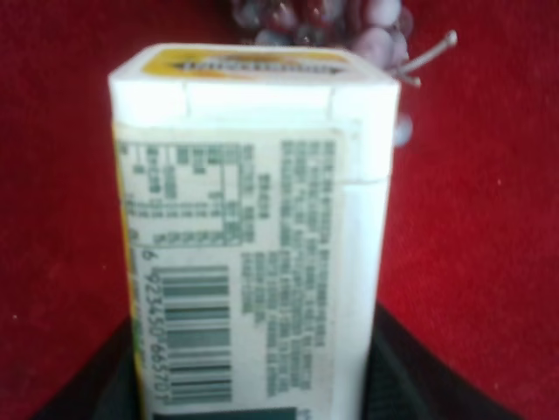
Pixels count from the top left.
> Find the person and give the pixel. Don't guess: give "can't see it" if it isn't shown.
can't see it
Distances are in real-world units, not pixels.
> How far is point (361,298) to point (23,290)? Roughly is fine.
256 mm
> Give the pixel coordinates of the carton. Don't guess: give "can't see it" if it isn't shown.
(253,237)
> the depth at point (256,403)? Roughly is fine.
100 mm
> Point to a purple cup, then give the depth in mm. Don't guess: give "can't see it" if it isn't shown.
can't see it
